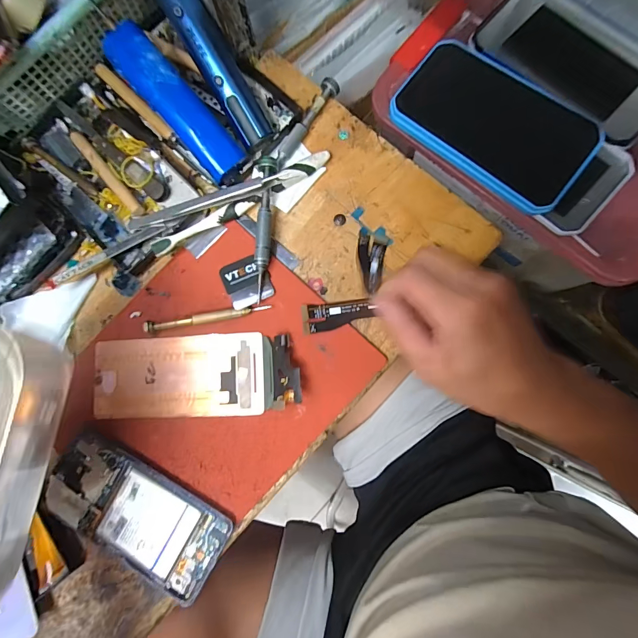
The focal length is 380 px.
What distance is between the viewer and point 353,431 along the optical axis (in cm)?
51.4

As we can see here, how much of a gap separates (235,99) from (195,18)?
64 millimetres

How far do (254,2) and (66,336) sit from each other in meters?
0.466

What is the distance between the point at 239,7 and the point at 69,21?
0.447 ft

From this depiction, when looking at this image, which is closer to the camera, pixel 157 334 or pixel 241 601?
pixel 157 334

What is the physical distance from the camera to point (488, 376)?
9.52 inches

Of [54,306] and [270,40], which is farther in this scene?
[270,40]

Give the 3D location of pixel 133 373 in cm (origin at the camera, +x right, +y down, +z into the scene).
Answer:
(-16.5, 4.9, 33.5)

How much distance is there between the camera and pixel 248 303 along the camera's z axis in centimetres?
32.9

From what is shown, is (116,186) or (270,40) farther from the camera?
(270,40)

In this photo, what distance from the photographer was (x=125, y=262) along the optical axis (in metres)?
0.345

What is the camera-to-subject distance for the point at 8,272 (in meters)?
0.328

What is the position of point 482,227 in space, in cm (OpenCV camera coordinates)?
(14.2, -7.9, 32.7)

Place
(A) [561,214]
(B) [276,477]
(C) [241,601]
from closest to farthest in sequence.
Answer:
1. (B) [276,477]
2. (A) [561,214]
3. (C) [241,601]

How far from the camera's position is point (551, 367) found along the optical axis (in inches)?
9.73

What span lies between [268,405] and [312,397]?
38 millimetres

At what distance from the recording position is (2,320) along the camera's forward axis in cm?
33.6

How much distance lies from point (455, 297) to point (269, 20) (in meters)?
0.449

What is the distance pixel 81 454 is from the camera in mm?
323

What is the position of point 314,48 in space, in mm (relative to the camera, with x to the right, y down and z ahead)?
(-5, -323, 448)

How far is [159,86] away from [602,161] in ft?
1.277

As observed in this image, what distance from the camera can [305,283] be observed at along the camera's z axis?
13.17 inches

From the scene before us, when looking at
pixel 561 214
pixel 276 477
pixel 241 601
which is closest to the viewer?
pixel 276 477
